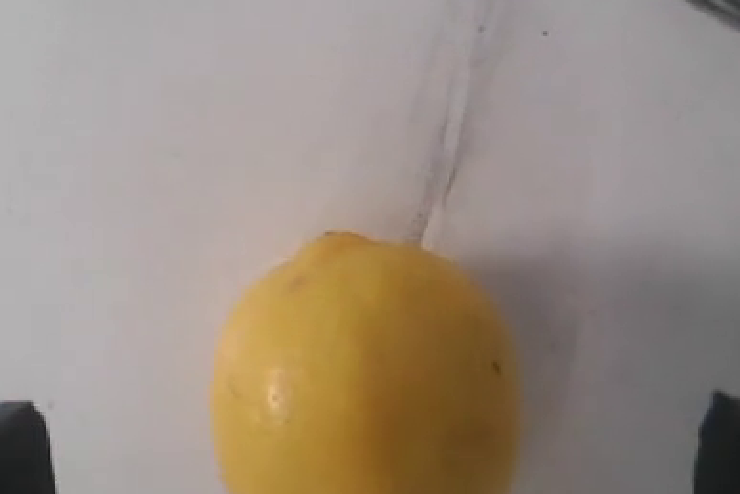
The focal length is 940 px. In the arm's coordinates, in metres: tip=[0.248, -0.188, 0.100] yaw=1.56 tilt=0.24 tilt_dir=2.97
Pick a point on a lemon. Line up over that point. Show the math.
Lemon: at (370, 412)
Spot straight below the gripper: (367, 394)
Gap right in the picture ≈ 0.001 m
Gap up in the picture ≈ -0.003 m
Picture right, in the arm's axes = (cos(yaw), sin(yaw)) = (cos(1.56), sin(1.56)) = (0.011, 1.000)
Picture up, in the arm's axes = (-sin(yaw), cos(yaw)) = (-1.000, 0.011)
Move = gap right × picture right + gap up × picture up = 0.001 × (0.011, 1.000) + (-0.003) × (-1.000, 0.011) = (0.003, 0.001) m
Target = tip + move = (0.248, -0.188) + (0.003, 0.001) = (0.251, -0.187) m
Distance to move = √(0.003² + 0.001²) = 0.003 m
Lined up to begin with (within 0.02 m)? 0.003 < 0.02, so yes
